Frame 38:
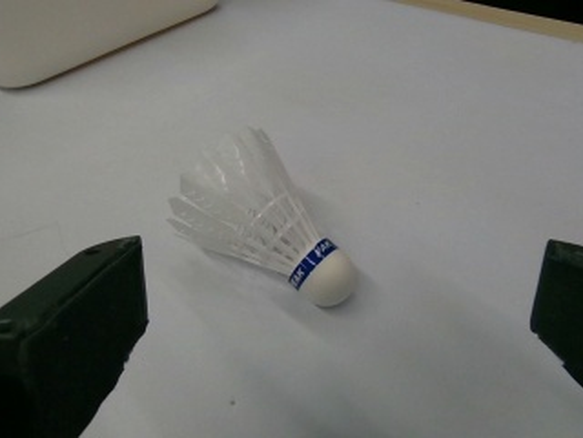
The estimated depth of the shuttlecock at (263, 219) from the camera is 16.4 centimetres.
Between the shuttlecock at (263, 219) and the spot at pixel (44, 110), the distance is 24.8 centimetres.
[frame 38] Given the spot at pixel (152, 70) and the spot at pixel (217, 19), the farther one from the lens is the spot at pixel (217, 19).
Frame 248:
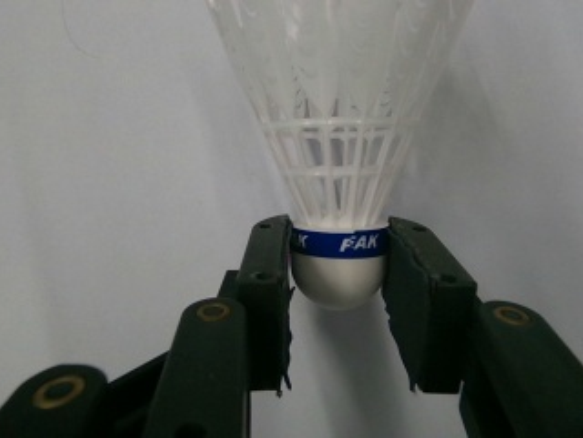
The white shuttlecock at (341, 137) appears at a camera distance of 7.4 centimetres.
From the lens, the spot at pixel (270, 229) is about 9.1 centimetres away.
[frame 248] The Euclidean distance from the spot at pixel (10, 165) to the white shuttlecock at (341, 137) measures 12.5 centimetres.
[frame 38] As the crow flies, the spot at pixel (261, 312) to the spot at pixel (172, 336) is 3.9 centimetres.
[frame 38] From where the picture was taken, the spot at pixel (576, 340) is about 7.0 centimetres away.
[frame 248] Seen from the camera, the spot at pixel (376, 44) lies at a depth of 6.8 centimetres.
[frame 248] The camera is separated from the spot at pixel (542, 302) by 11.8 centimetres.
